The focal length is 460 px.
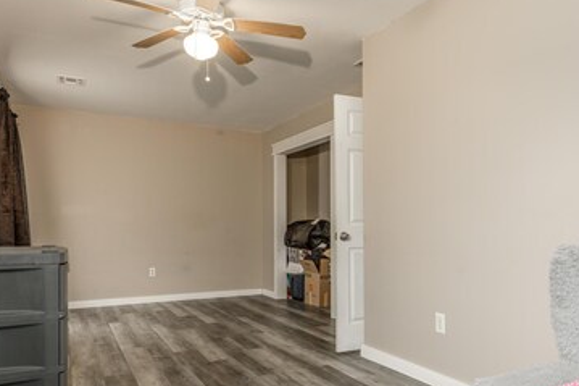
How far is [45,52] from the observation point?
12.9 ft

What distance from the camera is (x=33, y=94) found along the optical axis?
16.7ft

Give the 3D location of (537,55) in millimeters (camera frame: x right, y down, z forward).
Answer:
(1194, -651, 2181)

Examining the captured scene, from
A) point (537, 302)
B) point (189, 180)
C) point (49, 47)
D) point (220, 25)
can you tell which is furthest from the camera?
point (189, 180)

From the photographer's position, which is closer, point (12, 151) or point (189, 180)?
point (12, 151)

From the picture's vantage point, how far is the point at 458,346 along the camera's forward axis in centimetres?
252

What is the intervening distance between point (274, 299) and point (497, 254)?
13.6ft

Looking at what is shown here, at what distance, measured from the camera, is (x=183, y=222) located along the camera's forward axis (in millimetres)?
6187

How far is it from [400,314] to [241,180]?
155 inches

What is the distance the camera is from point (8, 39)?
12.1 ft

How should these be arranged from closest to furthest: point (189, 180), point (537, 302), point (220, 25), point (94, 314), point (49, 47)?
point (537, 302)
point (220, 25)
point (49, 47)
point (94, 314)
point (189, 180)

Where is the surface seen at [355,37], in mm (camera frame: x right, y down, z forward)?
(505, -1138, 3508)

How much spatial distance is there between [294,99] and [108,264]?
9.83ft

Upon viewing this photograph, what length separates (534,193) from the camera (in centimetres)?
214

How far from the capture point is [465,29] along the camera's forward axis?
2.63 meters

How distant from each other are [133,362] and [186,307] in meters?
2.18

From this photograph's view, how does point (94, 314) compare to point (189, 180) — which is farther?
point (189, 180)

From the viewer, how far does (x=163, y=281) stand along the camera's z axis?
6017 millimetres

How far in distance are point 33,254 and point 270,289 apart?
4745 millimetres

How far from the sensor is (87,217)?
18.7ft

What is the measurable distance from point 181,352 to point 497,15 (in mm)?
3118

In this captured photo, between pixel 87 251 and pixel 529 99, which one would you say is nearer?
pixel 529 99

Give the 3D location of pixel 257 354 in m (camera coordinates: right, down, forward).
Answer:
(-0.24, 1.24, 3.48)
